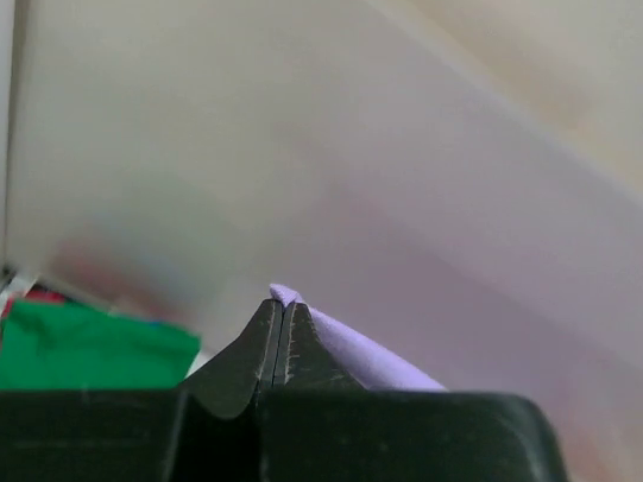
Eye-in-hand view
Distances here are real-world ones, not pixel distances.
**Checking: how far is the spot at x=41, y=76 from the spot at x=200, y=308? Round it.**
Straight line: 14 in.

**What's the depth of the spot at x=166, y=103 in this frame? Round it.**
Around 18 in.

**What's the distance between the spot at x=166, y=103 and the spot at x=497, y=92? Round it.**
Roughly 12 in.

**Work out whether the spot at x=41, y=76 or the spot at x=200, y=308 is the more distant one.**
The farther one is the spot at x=200, y=308.

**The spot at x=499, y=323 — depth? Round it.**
Somewhere near 24 in.

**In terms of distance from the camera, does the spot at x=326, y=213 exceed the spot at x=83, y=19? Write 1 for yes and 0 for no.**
1

